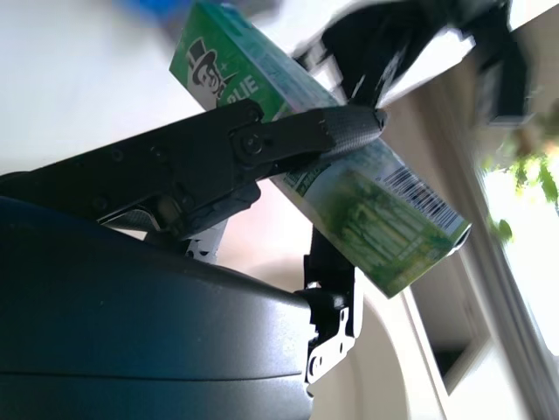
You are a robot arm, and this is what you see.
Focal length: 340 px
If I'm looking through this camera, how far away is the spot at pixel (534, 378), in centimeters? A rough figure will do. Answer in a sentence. Looking through the camera, the spot at pixel (534, 378) is about 158 centimeters away.
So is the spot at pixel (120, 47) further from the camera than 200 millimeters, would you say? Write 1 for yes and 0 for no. 1
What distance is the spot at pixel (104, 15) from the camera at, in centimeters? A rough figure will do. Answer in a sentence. The distance between the lens and the spot at pixel (104, 15) is 28 centimeters.
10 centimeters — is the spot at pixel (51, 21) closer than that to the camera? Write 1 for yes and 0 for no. 0
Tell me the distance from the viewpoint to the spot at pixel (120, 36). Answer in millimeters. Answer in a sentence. The spot at pixel (120, 36) sits 305 millimeters from the camera.
